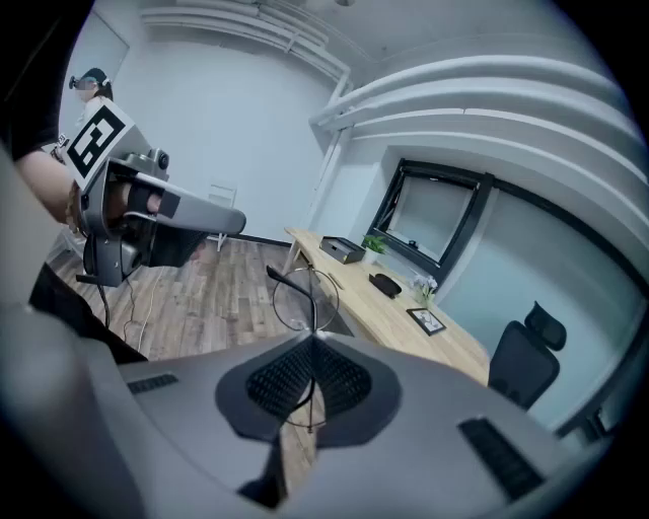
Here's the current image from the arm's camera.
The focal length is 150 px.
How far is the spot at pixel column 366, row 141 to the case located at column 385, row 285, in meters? About 1.74 meters
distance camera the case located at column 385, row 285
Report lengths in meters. About 0.72 meters
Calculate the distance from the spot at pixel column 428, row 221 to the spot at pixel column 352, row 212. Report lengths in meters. About 0.80 meters
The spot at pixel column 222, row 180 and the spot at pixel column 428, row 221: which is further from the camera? The spot at pixel column 222, row 180
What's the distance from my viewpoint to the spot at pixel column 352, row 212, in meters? About 1.64 meters
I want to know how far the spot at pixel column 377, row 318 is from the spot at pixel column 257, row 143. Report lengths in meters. About 2.31 meters
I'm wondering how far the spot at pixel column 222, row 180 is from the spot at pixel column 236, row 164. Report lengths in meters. About 0.28 meters
